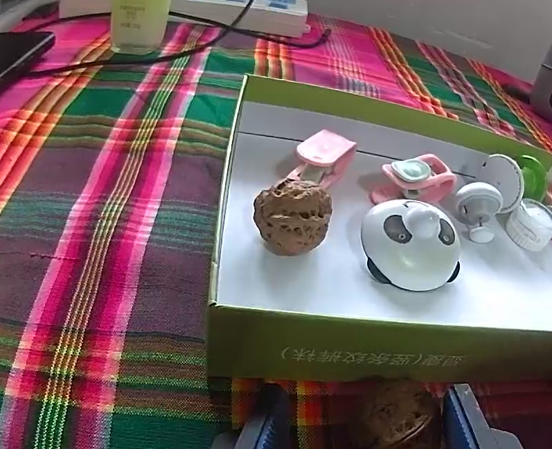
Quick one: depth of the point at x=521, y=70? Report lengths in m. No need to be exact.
0.59

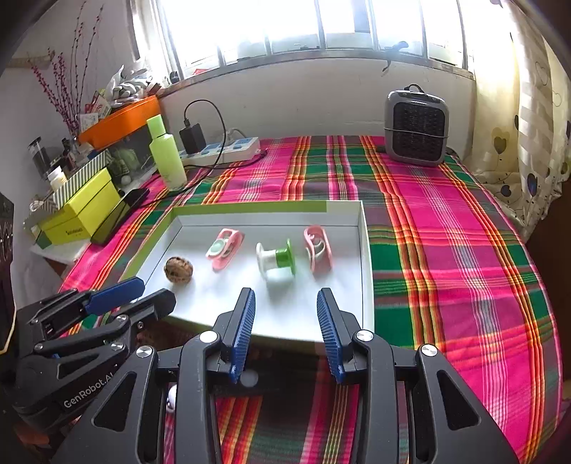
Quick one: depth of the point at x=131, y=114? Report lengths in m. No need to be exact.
0.41

